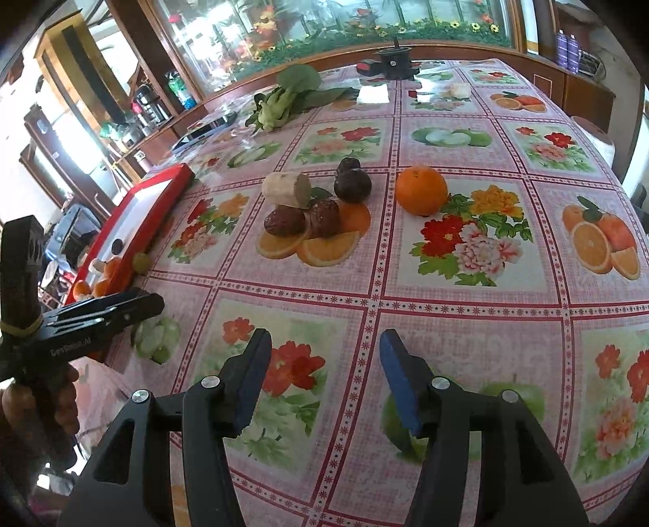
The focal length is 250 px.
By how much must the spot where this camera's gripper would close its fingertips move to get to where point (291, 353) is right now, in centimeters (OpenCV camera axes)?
(-1.9, 1.2, 0.8)

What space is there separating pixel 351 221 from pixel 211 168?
0.264 metres

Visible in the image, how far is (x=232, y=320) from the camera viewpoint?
16.3 centimetres

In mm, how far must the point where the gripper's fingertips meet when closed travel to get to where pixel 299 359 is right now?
21

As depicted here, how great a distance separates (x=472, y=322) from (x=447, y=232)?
0.207 ft

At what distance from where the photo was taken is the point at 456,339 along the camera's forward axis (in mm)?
113

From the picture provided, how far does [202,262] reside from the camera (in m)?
0.206

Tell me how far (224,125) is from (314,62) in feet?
2.772

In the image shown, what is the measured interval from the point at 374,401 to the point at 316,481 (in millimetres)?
53

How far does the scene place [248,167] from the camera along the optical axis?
0.277 meters

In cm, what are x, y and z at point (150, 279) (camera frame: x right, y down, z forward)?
(-18.7, 1.0, 22.5)

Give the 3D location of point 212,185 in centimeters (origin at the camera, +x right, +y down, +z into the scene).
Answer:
(-14.3, -11.0, 28.7)

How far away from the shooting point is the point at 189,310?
0.592ft

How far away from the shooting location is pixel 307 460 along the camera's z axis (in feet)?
0.327

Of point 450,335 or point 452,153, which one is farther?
point 452,153

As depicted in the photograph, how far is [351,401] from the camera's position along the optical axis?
11.3cm

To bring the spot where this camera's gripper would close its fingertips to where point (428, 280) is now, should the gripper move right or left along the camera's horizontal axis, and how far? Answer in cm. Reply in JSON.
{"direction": "right", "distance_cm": 6.0}

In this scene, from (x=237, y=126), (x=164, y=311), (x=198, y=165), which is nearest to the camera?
(x=164, y=311)

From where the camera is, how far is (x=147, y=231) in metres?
0.248

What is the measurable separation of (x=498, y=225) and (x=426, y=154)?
0.099 metres

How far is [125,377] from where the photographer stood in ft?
0.533

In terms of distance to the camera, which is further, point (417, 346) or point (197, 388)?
point (417, 346)

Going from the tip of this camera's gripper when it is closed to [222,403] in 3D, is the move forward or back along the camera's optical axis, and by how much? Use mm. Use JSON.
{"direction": "back", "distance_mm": 62}

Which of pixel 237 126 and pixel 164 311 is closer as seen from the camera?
pixel 164 311

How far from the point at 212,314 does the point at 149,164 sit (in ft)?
5.278

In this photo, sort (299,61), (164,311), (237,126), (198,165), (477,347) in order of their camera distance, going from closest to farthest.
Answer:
1. (477,347)
2. (164,311)
3. (198,165)
4. (237,126)
5. (299,61)

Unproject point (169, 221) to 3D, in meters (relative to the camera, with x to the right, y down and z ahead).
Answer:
(-0.200, -0.063, 0.279)
